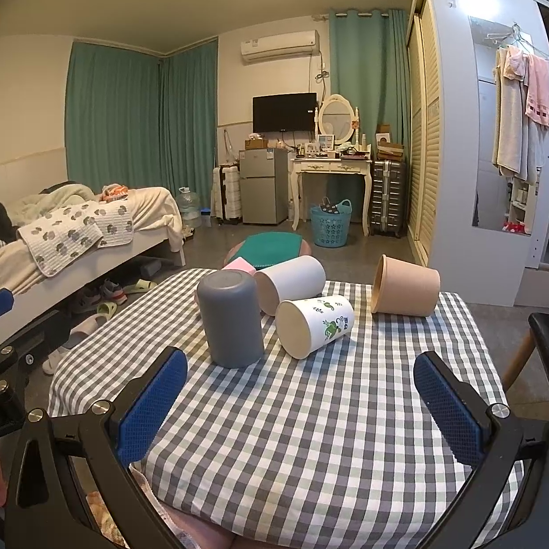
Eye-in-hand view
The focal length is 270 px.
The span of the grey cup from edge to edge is 0.07 metres.
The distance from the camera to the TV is 2.59 metres.
